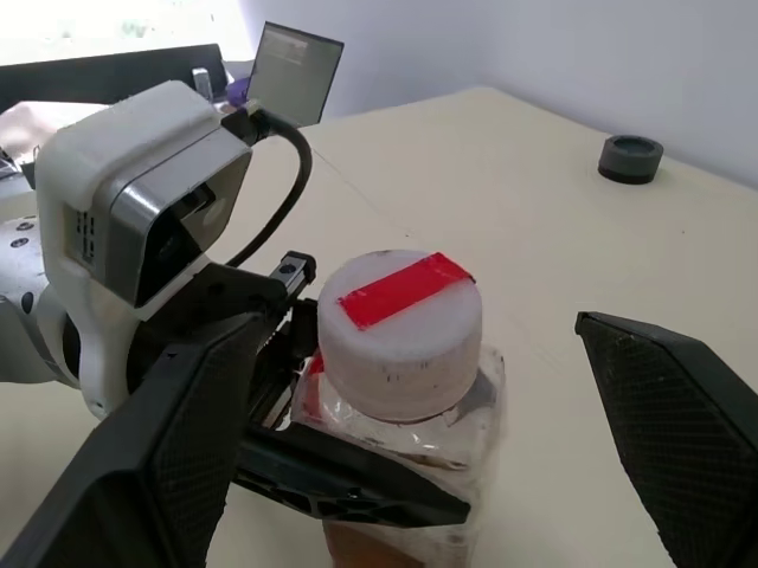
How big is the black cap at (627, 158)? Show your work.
True span ~ 6.1 cm
Endpoints: (603, 150), (656, 168)
Apparent span = sqrt((656 - 603)**2 + (168 - 150)**2) = 56 px
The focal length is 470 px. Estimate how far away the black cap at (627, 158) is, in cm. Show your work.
Depth = focal length * true span / apparent span = 470 * 6.1 / 56 = 51.2 cm
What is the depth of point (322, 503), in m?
0.121
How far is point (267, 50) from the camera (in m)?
1.008
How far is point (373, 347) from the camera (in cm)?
9.8
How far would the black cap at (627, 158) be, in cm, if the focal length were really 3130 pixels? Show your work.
Depth = focal length * true span / apparent span = 3130 * 6.1 / 56 = 340.9 cm
